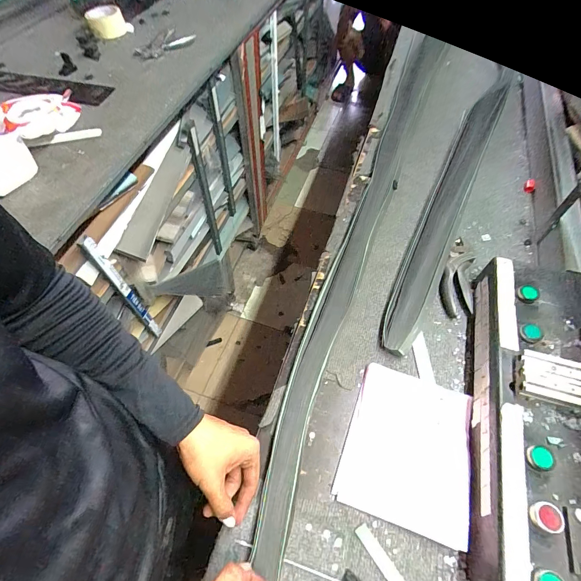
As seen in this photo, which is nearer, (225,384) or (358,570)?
(358,570)

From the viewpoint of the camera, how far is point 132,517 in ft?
1.023

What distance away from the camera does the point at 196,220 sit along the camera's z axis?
1.100 m

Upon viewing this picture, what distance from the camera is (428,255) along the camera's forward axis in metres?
0.648

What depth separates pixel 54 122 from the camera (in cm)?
61.1

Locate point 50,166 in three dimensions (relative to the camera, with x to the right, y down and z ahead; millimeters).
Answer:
(-450, -232, 620)

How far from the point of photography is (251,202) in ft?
4.896

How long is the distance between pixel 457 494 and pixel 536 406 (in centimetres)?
15.5

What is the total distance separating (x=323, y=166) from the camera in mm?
2166

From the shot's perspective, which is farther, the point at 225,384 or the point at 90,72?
the point at 225,384

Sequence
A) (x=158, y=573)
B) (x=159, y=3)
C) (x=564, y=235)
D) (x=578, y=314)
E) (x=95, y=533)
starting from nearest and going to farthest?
(x=95, y=533) < (x=158, y=573) < (x=578, y=314) < (x=564, y=235) < (x=159, y=3)

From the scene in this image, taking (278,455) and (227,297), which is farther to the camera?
(227,297)

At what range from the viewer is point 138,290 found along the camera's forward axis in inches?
34.13

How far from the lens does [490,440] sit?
428 mm

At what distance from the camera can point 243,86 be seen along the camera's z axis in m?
0.935

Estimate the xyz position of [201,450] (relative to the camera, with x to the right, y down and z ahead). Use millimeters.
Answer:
(-101, 182, 376)

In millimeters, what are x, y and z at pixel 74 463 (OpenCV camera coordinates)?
(-169, 136, 259)

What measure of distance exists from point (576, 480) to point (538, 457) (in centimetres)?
4.5

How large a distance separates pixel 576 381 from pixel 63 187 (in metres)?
0.847

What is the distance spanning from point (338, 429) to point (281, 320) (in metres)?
1.173

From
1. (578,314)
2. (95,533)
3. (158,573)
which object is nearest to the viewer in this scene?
(95,533)

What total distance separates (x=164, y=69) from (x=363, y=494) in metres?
0.942

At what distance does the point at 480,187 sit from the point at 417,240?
0.234 metres
